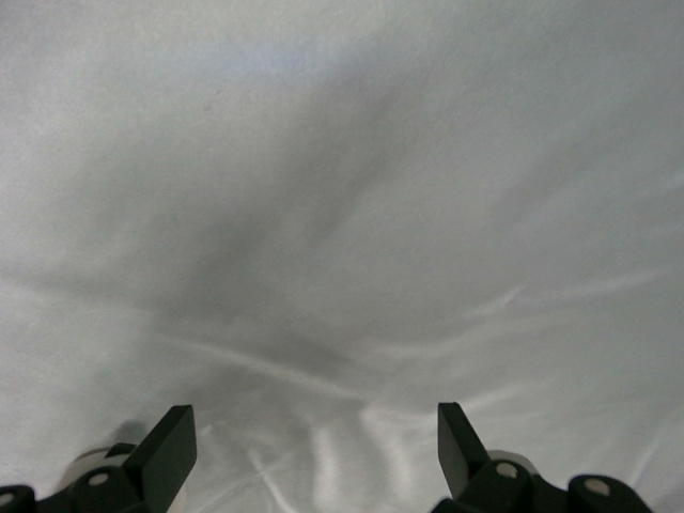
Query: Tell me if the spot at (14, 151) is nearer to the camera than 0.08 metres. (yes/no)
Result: no
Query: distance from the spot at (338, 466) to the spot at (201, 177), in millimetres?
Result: about 240 millimetres
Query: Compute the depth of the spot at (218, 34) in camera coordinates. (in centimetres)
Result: about 16.7 centimetres
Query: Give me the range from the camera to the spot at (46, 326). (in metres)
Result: about 0.232 metres
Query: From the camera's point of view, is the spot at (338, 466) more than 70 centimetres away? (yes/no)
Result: no
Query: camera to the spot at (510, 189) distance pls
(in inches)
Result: about 8.3 inches
